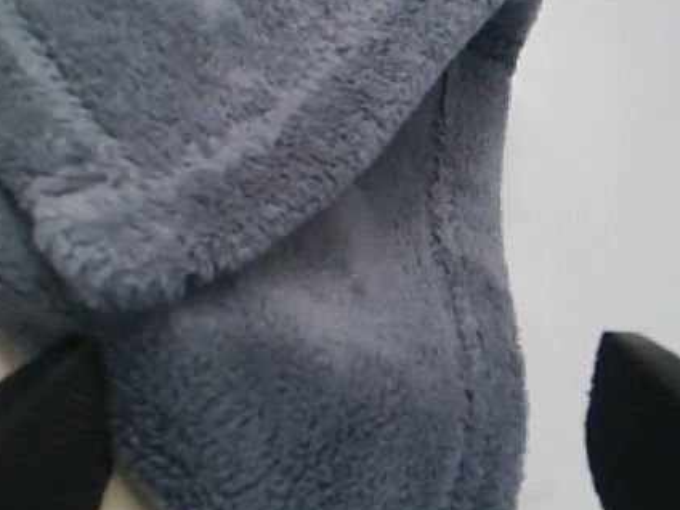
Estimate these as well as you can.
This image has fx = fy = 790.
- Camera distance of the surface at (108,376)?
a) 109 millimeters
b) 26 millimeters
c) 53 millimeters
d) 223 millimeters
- a
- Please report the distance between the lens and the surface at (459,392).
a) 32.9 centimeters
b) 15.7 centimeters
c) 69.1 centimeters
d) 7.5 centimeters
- b
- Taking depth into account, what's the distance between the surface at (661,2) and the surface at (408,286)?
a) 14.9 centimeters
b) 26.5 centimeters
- a
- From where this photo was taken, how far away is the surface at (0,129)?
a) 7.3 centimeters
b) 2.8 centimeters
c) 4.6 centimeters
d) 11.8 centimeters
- d
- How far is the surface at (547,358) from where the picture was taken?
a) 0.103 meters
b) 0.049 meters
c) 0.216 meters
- c
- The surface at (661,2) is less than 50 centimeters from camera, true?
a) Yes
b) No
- a
